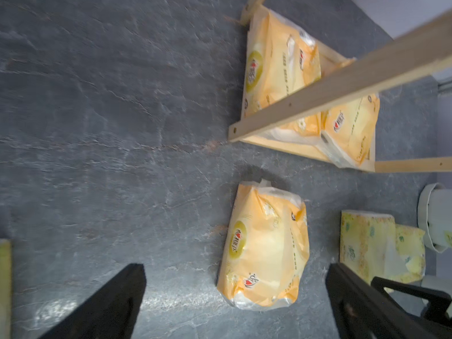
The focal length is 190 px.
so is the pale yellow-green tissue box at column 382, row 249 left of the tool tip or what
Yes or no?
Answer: No
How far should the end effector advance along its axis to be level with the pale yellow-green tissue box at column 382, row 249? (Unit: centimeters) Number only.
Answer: 16.2
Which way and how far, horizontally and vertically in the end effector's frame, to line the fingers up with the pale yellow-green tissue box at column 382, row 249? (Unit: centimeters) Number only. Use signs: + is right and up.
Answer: [24.8, -17.4]
